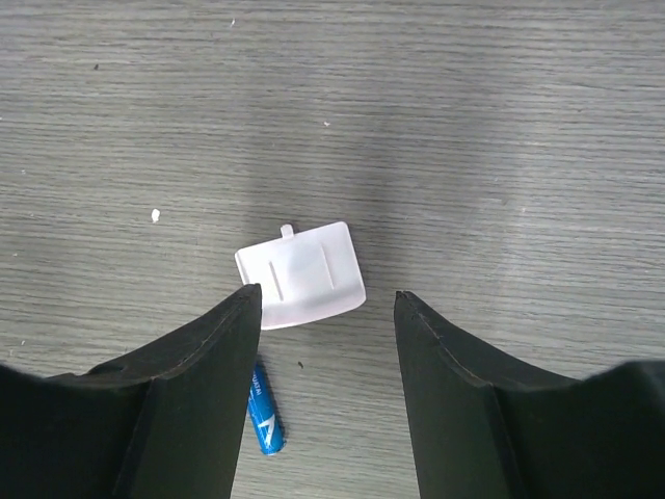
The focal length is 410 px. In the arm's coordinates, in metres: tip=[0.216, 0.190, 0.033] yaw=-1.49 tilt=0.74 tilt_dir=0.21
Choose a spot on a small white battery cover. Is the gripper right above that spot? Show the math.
Small white battery cover: pixel (302, 272)
Where the gripper would land: (333, 285)
Offset right in the picture ≈ -0.013 m
Offset up in the picture ≈ 0.005 m
Picture right, in the arm's axes = (cos(yaw), sin(yaw)) = (cos(-1.49), sin(-1.49)) = (0.081, -0.997)
Picture up, in the arm's axes = (-sin(yaw), cos(yaw)) = (0.997, 0.081)
Move = offset right * picture right + offset up * picture up = -0.013 * (0.081, -0.997) + 0.005 * (0.997, 0.081) = (0.004, 0.013) m
New position = tip + move = (0.216, 0.190) + (0.004, 0.013) = (0.220, 0.203) m
Length of the move = sqrt(0.004^2 + 0.013^2) = 0.014 m
Lined up (within 0.02 m)? 0.014 < 0.02, so yes
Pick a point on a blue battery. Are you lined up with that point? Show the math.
Blue battery: pixel (265, 411)
Where the gripper would land: (333, 285)
Offset right in the picture ≈ -0.027 m
Offset up in the picture ≈ -0.054 m
Picture right, in the arm's axes = (cos(yaw), sin(yaw)) = (cos(-1.49), sin(-1.49)) = (0.081, -0.997)
Picture up, in the arm's axes = (-sin(yaw), cos(yaw)) = (0.997, 0.081)
Move = offset right * picture right + offset up * picture up = -0.027 * (0.081, -0.997) + (-0.054) * (0.997, 0.081) = (-0.056, 0.023) m
New position = tip + move = (0.216, 0.190) + (-0.056, 0.023) = (0.160, 0.213) m
Length of the move = sqrt((-0.056)^2 + 0.023^2) = 0.061 m
Lined up (within 0.02 m)? 0.061 >= 0.02, so no
